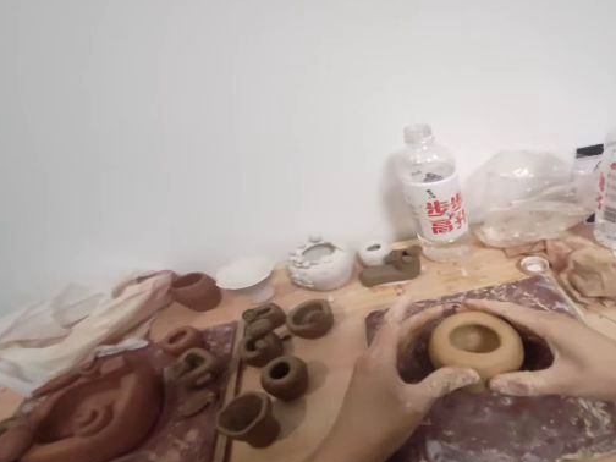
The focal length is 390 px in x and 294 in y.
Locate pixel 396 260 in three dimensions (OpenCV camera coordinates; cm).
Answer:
(10.1, 4.5, 43.9)

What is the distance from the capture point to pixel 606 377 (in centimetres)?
23.5

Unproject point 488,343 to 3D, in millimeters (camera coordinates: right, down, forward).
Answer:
(154, 128, 326)

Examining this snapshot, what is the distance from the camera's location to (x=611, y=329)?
315 millimetres

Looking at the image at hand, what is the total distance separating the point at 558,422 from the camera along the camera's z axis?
0.27 m

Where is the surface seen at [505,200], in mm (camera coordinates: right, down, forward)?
(254, -48, 458)

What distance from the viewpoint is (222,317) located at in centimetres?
51.2

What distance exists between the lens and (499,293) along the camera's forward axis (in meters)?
0.38

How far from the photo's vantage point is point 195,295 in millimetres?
515

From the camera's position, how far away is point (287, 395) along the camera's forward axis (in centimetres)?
37.5

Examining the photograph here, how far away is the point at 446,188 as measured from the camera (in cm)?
37.6

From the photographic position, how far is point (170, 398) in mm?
432
